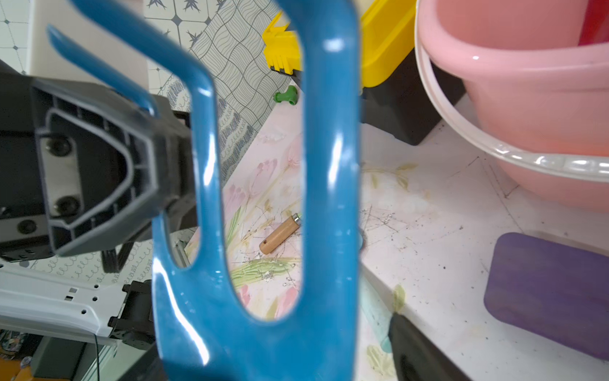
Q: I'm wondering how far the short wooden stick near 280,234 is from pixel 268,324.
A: Straight line: 13.5 in.
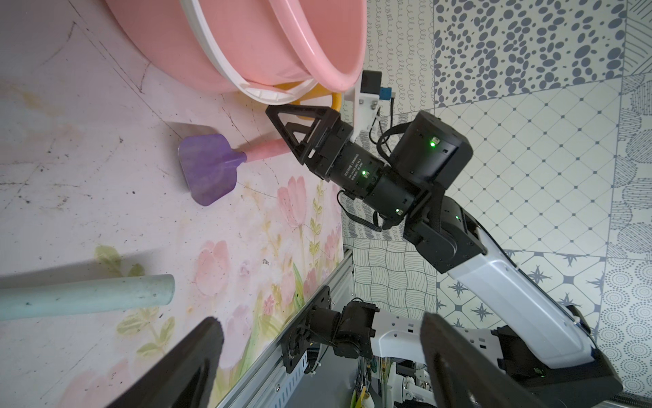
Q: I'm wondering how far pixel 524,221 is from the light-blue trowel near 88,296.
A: Straight line: 30.5 in.
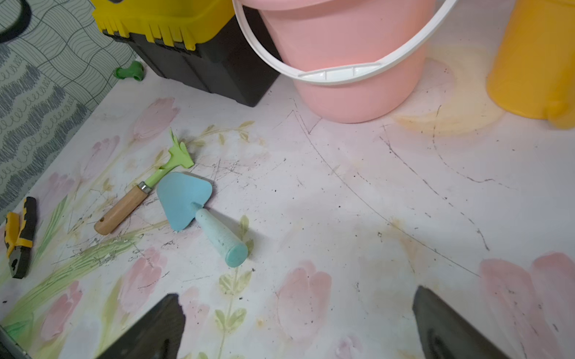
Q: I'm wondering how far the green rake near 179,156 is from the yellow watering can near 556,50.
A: Straight line: 18.2 in.
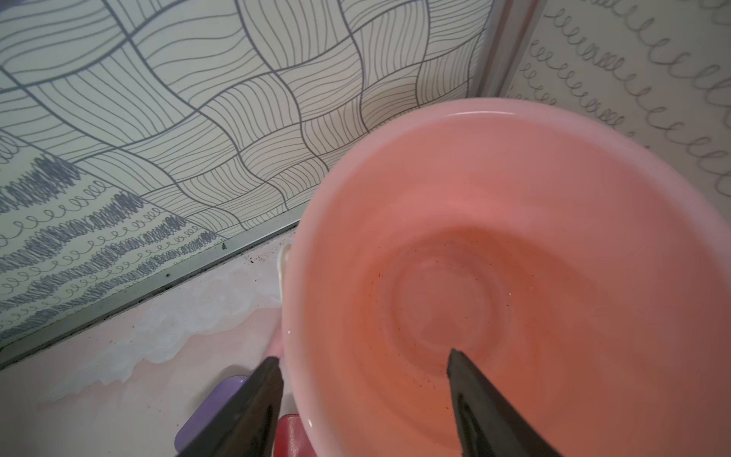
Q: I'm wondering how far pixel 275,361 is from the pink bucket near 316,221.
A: Straight line: 3.1 in.
